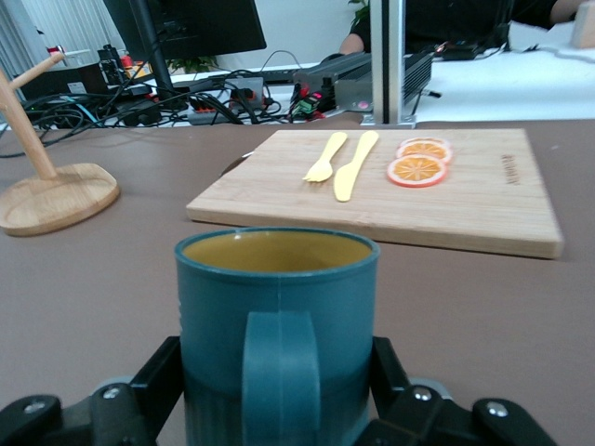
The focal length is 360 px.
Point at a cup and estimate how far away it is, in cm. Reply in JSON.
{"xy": [278, 317], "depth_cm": 10.8}
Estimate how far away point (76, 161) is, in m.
0.620
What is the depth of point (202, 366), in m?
0.119
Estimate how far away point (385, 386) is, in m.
0.125
